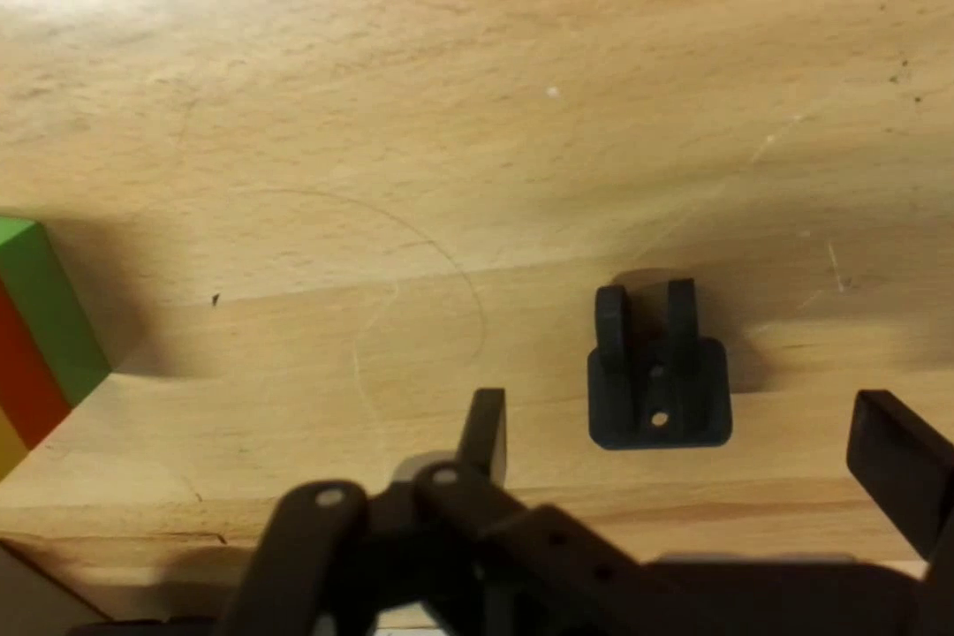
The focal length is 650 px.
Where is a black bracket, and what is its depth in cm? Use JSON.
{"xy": [659, 395], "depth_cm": 18.4}
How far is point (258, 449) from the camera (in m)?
0.254
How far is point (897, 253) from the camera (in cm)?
16.8
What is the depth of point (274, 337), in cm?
21.6
